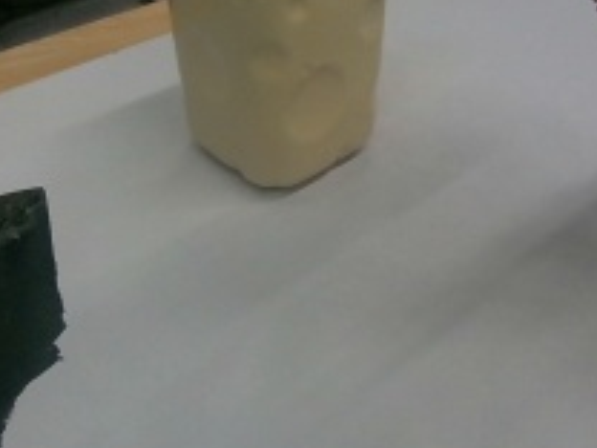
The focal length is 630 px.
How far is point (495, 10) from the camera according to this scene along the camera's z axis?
471 mm

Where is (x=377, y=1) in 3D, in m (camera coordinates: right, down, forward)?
(0.036, -0.102, 0.280)

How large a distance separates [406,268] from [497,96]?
0.162 m

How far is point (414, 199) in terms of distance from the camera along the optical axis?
1.028 feet

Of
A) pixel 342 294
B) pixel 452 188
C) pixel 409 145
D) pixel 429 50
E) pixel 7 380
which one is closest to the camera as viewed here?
pixel 7 380

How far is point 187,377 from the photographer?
0.789 ft

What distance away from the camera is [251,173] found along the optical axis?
0.310 metres

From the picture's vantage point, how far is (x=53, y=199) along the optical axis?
0.317 metres

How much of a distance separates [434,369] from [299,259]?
3.05 inches

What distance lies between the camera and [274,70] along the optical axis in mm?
262

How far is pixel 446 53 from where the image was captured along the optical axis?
0.423m

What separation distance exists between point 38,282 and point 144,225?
222mm

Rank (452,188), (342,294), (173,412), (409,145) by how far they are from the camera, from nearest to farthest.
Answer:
(173,412) → (342,294) → (452,188) → (409,145)

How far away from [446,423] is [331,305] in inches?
2.61

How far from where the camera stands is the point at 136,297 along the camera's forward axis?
0.269 metres

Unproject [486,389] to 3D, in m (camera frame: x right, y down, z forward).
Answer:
(0.070, 0.062, 0.235)

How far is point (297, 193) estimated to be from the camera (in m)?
0.317

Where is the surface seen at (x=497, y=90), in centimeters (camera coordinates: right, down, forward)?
(12.6, -8.4, 38.8)

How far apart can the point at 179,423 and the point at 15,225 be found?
0.164m

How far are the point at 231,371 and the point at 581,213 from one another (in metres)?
0.186

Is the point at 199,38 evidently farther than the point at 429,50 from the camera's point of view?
No

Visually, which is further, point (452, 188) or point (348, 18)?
point (452, 188)

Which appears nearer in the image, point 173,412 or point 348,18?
point 173,412
